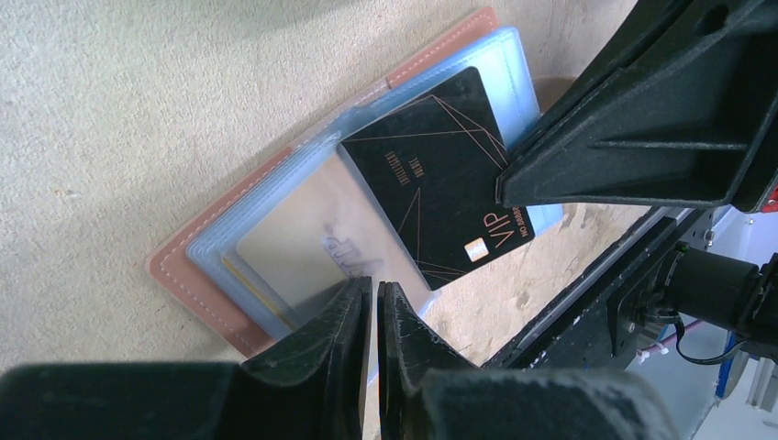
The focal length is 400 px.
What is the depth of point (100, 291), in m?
0.113
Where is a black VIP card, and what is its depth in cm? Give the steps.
Position in the image: (427, 153)
Opposite edges: (388, 218), (504, 151)
Span in pixels = √((504 − 388)² + (218 − 151)²) = 134 px
Real span ≈ 5.0 cm
Depth = focal length × real span ÷ span in pixels = 400 × 5.0 ÷ 134 = 14.9 cm
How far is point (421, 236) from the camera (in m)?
0.161
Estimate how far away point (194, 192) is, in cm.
12.1
